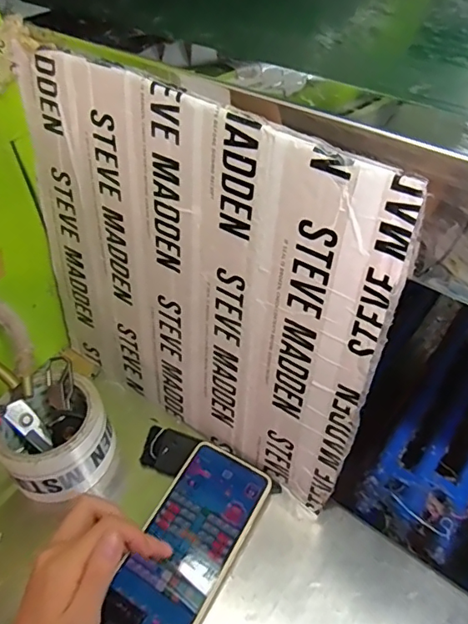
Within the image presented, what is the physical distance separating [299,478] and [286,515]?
0.128 ft

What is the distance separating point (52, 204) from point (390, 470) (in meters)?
0.424

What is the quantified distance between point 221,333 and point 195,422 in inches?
5.68

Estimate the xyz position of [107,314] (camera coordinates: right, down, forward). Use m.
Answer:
(-0.126, 0.001, 0.507)

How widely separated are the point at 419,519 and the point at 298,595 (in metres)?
0.146

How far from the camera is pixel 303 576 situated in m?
0.428

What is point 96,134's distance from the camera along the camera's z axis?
38.2 centimetres

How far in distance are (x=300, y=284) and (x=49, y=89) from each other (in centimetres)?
25.7

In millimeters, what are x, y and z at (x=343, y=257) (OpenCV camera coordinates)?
(65, -33, 293)

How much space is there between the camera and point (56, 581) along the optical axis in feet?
1.188

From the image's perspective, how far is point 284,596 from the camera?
0.420 meters

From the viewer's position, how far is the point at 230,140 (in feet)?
0.988

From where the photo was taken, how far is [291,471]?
452mm

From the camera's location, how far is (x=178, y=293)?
42.0cm

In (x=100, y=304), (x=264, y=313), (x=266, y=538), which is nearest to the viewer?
(x=264, y=313)

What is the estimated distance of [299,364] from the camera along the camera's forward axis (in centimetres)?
36.7

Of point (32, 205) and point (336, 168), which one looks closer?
point (336, 168)

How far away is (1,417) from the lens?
45.9 centimetres

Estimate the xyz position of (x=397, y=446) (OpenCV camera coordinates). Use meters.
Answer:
(0.176, 0.144, 0.540)

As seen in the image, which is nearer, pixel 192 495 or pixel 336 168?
pixel 336 168

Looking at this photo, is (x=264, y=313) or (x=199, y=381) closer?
(x=264, y=313)

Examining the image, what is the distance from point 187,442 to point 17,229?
26.3 cm

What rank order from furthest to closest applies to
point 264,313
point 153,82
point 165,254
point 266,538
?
point 266,538
point 165,254
point 264,313
point 153,82
